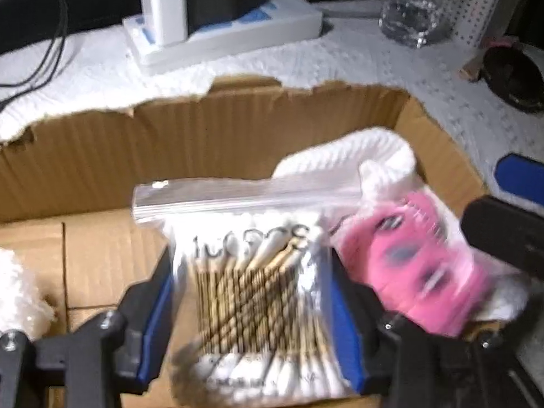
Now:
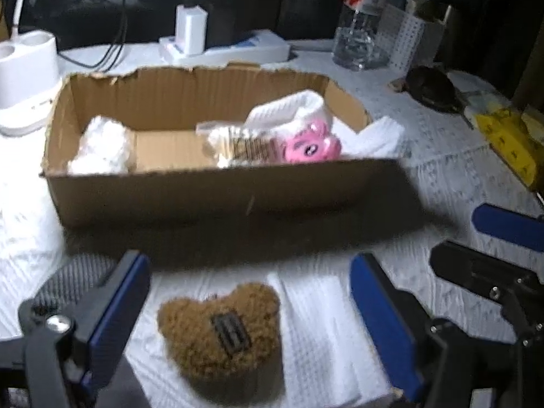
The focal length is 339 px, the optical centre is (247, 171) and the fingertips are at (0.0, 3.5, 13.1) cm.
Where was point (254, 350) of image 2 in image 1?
out of view
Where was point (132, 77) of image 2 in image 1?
[24, 140]
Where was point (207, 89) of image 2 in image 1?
[177, 134]
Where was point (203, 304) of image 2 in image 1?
out of view
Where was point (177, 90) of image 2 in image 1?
[116, 145]
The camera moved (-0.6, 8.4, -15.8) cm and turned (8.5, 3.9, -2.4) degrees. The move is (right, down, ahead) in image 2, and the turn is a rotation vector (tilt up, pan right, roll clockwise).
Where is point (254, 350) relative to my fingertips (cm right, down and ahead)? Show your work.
Match in image 1: out of view, so can't triangulate
Estimated depth ≈ 16.7 cm
Right of the camera ≈ 0.4 cm
Down from the camera ≈ 9.9 cm
From the fingertips = (right, down, depth) - fingertips = (0.4, 9.9, 16.7) - (0.0, 3.5, 13.1) = (0.4, 6.4, 3.6) cm
Would the fingertips close on that exact spot? no
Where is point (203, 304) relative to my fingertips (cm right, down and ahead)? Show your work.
Match in image 1: out of view, so can't triangulate
Estimated depth ≈ 18.3 cm
Right of the camera ≈ -2.5 cm
Down from the camera ≈ 7.7 cm
From the fingertips = (right, down, depth) - fingertips = (-2.5, 7.7, 18.3) - (0.0, 3.5, 13.1) = (-2.5, 4.2, 5.2) cm
Would the fingertips close on that exact spot? no
